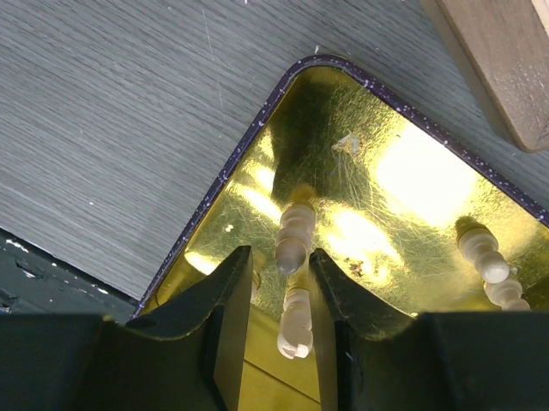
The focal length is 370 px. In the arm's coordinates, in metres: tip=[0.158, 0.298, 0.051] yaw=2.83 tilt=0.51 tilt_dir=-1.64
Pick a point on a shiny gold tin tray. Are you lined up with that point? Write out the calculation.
Shiny gold tin tray: pixel (339, 143)
Going straight down, the gripper lands at: (278, 255)
Offset right in the picture ≈ 0.023 m
Offset up in the picture ≈ 0.038 m
Picture right, in the arm's axes = (cos(yaw), sin(yaw)) = (cos(2.83), sin(2.83)) = (-0.952, 0.307)
Picture up, in the arm's axes = (-sin(yaw), cos(yaw)) = (-0.307, -0.952)
Move = offset right × picture right + offset up × picture up = 0.023 × (-0.952, 0.307) + 0.038 × (-0.307, -0.952) = (-0.034, -0.029) m
New position = tip + move = (0.158, 0.298) + (-0.034, -0.029) = (0.124, 0.269) m
Length of the move = √((-0.034)² + (-0.029)²) = 0.045 m
Lined up (within 0.02 m)? 0.045 ≥ 0.02, so no
